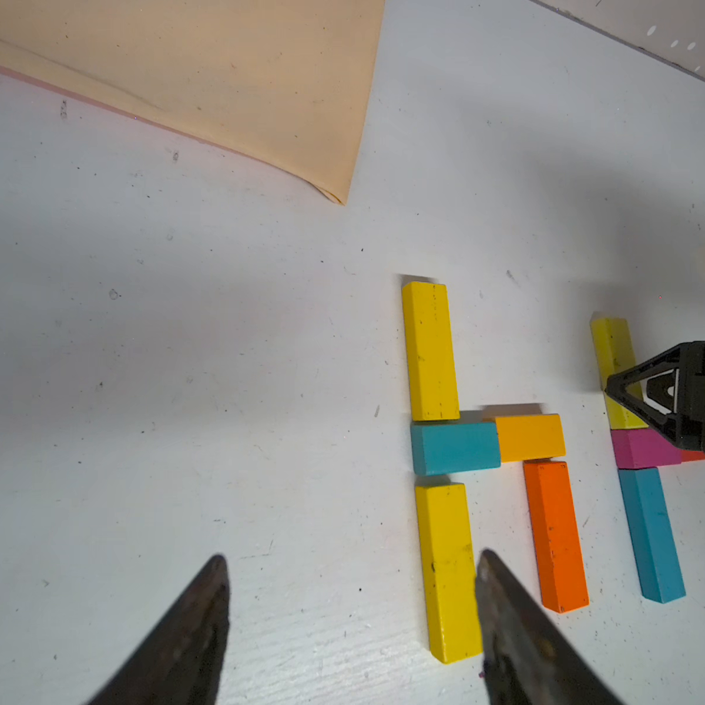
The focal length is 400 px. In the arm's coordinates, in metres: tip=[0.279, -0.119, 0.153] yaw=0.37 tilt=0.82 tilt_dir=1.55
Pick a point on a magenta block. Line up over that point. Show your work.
Magenta block: at (643, 449)
Where the gripper would land: (253, 511)
Gap right in the image ≈ 0.306 m
Gap up in the image ≈ 0.033 m
Image right, in the arm's axes = (cos(yaw), sin(yaw)) = (cos(0.37), sin(0.37)) = (0.932, 0.362)
Image up, in the arm's axes = (-sin(yaw), cos(yaw)) = (-0.362, 0.932)
Move = gap right × image right + gap up × image up = 0.306 × (0.932, 0.362) + 0.033 × (-0.362, 0.932) = (0.273, 0.142) m
Goal = tip + move = (0.279, -0.119) + (0.273, 0.142) = (0.552, 0.023) m
Distance to move = √(0.273² + 0.142²) = 0.308 m
Already lined up (within 0.02 m)? 0.308 ≥ 0.02, so no
